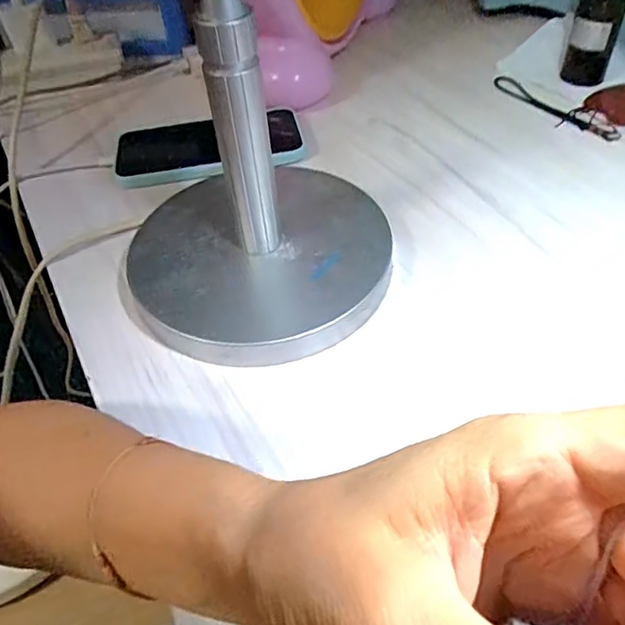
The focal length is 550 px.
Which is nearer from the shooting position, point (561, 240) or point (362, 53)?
point (561, 240)

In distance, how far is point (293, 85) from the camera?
53.8 cm

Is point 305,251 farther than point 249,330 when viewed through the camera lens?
Yes

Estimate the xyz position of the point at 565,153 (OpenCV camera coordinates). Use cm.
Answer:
(21.9, -13.8, 46.3)

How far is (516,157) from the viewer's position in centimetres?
45.9

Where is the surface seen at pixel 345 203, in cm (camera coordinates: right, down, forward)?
(2.4, -8.0, 40.4)

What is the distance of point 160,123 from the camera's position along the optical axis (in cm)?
52.0

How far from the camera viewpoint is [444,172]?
0.455 meters

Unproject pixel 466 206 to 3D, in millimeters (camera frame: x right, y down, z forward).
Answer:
(121, -84, 427)

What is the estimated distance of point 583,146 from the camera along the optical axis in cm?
47.5

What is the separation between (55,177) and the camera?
484 mm

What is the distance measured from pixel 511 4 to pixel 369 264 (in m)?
0.498

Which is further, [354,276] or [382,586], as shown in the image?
[354,276]

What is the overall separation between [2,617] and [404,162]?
1.044 meters

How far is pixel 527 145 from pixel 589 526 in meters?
0.425

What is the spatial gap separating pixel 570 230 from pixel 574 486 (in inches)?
13.17

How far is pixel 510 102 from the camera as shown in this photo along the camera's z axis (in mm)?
532

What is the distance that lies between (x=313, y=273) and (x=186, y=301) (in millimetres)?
80

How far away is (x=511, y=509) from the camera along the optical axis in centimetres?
11.9

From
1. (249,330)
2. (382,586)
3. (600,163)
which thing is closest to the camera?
(382,586)

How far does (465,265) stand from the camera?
1.286 ft

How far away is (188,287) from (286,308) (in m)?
0.066

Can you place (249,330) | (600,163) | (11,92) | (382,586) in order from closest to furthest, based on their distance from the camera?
(382,586), (249,330), (600,163), (11,92)
